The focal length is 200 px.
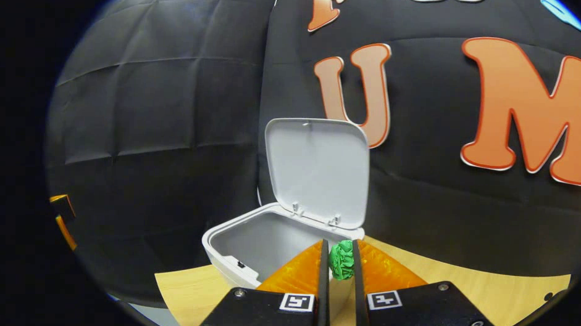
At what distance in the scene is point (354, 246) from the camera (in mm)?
124

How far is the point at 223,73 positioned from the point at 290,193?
0.666 meters

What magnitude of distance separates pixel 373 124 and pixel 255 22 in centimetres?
80.2

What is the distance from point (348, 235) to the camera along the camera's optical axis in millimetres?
281

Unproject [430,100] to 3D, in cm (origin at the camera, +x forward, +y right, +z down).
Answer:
(33.6, 30.6, -16.0)

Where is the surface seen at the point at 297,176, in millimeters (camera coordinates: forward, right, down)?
(358, 13, 28)

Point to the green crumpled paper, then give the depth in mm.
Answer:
(342,261), 119 mm

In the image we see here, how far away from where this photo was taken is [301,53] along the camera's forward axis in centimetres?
65.9

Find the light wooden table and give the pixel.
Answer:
[492, 292]

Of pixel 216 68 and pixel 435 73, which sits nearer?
pixel 435 73

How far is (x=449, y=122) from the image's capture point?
0.313m

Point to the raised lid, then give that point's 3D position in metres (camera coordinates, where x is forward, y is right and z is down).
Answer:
(318, 169), at (0.320, 0.046, 0.013)

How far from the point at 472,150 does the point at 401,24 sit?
400 mm

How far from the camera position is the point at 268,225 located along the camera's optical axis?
1.273 feet

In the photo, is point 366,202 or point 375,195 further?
point 375,195

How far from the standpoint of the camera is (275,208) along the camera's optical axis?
393 millimetres

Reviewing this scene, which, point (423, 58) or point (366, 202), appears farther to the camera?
point (423, 58)

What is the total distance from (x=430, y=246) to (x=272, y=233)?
1.480 feet

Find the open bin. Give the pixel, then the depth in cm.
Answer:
(257, 240), 37.1 cm

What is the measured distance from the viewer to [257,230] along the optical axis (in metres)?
0.371

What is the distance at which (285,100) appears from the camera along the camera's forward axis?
0.769 meters
